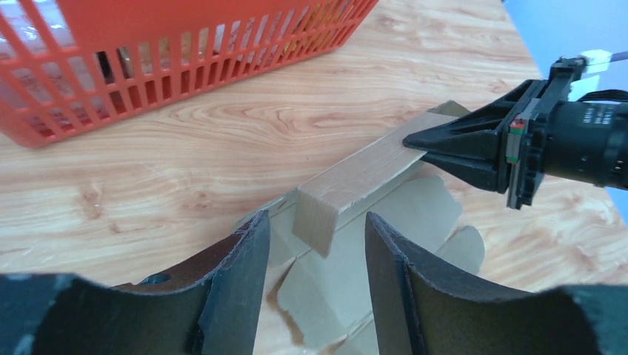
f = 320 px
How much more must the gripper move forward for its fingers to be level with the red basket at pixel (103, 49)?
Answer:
Still 4.8 in.
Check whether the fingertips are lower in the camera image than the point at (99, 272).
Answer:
No.
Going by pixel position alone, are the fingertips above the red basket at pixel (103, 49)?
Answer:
No.
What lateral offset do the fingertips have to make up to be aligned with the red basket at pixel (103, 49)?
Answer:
5.7 in left to line up with the red basket at pixel (103, 49).
